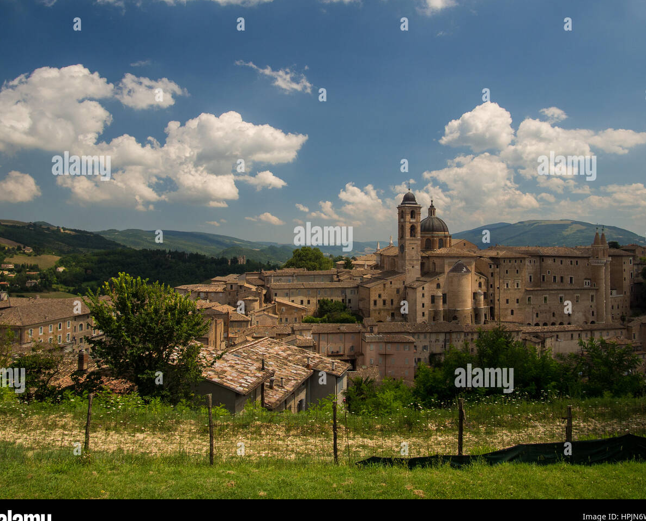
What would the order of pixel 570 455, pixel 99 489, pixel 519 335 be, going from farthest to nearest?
1. pixel 519 335
2. pixel 570 455
3. pixel 99 489

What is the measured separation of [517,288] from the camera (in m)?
60.9

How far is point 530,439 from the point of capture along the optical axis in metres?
10.7

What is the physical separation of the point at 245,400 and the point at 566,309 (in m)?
60.8

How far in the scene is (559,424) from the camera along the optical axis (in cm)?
1204

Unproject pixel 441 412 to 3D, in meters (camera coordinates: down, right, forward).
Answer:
(4.37, 3.40, 12.20)

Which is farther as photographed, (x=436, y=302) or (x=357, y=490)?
(x=436, y=302)

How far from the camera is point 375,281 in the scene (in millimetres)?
60918

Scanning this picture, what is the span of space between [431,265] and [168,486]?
57.8 meters

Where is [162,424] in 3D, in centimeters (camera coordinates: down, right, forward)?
(405, -395, 1044)

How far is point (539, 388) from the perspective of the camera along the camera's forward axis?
20.0 m

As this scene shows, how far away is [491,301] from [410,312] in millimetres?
12294

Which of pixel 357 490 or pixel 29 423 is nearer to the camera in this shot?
pixel 357 490

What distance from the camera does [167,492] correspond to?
6749mm

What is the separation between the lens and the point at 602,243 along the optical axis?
64.2 metres

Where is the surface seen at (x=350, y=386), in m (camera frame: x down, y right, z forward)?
(7.27, 1.57, 24.49)

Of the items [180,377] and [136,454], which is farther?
[180,377]

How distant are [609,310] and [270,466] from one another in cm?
7154

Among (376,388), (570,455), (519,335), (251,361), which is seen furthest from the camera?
(519,335)

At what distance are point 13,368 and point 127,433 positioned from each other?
304 inches

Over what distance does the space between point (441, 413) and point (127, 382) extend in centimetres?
1059

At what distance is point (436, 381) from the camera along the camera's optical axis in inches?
859

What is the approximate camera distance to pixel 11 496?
649 cm
